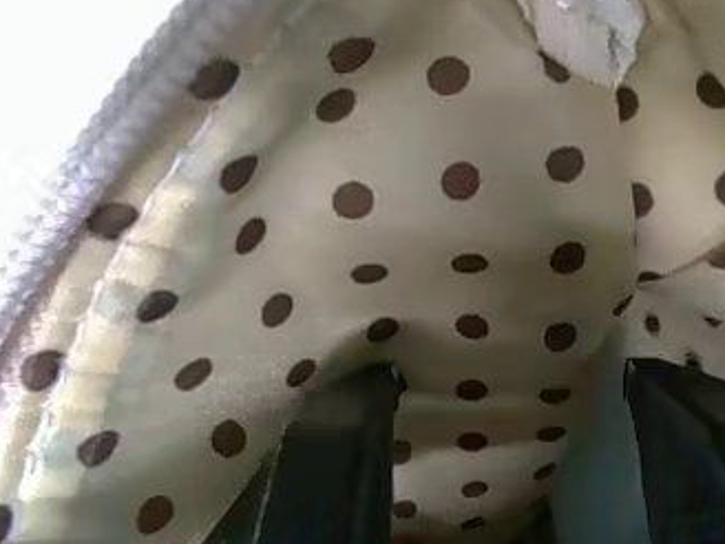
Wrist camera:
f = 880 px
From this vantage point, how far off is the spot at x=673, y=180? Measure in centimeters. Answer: 8.3 cm
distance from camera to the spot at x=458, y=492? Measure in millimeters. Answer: 113 mm
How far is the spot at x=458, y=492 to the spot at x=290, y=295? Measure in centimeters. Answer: 4.5 cm
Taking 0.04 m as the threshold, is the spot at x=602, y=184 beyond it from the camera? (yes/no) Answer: yes
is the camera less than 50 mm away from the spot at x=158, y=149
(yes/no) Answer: no
